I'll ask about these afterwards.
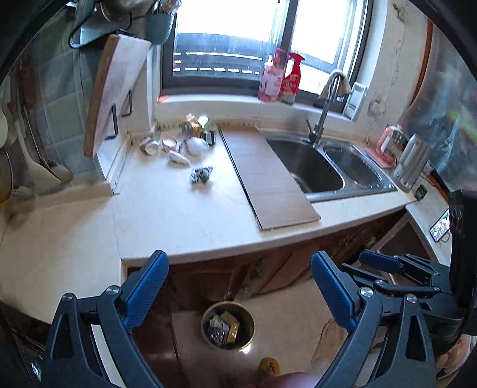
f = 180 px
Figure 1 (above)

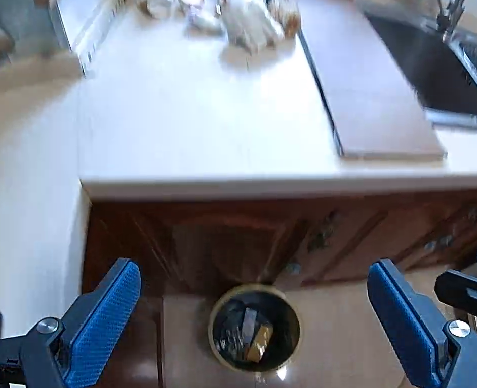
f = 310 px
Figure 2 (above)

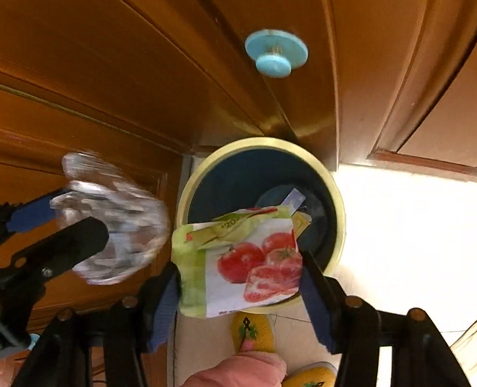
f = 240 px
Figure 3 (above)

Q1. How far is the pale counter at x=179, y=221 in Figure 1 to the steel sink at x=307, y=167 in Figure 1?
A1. 66.2 centimetres or so.

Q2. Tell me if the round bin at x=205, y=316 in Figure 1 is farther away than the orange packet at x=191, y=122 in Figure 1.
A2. Yes

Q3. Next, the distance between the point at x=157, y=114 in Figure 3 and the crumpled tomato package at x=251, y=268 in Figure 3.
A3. It's about 25.9 centimetres.

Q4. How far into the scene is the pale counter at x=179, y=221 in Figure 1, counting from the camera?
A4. Somewhere near 37.6 centimetres.

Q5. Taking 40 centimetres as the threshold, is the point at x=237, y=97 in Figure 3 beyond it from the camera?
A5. No

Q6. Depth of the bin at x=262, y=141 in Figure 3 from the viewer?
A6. 31.1 centimetres or so.

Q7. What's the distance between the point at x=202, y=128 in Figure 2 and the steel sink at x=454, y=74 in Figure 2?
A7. About 63.9 centimetres apart.

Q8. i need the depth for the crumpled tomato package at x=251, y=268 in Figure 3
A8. The camera is 11.2 centimetres from the crumpled tomato package at x=251, y=268 in Figure 3.

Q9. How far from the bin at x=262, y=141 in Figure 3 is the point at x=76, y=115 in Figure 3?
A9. Estimated: 29.8 centimetres.

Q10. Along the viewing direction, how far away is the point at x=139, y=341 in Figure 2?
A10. The depth is 59.9 centimetres.

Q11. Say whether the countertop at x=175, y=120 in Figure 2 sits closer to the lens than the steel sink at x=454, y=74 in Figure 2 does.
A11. Yes

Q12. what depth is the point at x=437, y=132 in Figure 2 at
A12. Its depth is about 38.1 centimetres.

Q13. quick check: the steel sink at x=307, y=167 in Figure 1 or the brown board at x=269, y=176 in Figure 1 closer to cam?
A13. The brown board, it seems.

